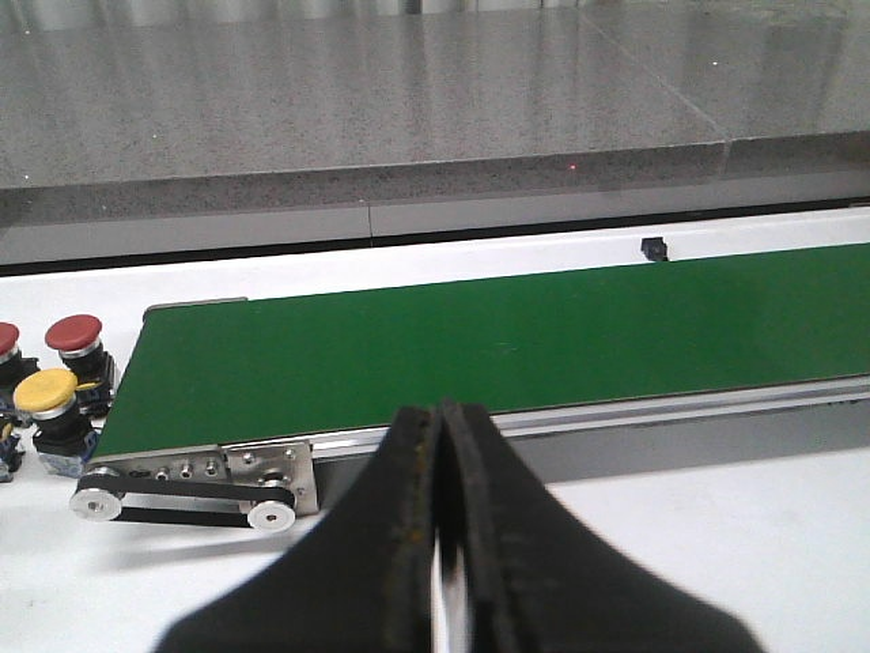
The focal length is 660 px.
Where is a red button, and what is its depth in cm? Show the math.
Location: (71, 333)
Opposite edges: (46, 332), (99, 332)
Size in the image = 99 - 46 = 53 px
Physical size ~ 3.7 cm
Depth = focal length * physical size / size in the image = 660 * 3.7 / 53 = 46.1 cm
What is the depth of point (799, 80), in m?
0.825
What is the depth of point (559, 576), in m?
0.066
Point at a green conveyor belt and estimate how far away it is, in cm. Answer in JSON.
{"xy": [239, 370], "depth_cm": 45.4}
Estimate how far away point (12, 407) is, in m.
0.497
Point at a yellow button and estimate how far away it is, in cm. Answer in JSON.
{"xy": [46, 388], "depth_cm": 43.8}
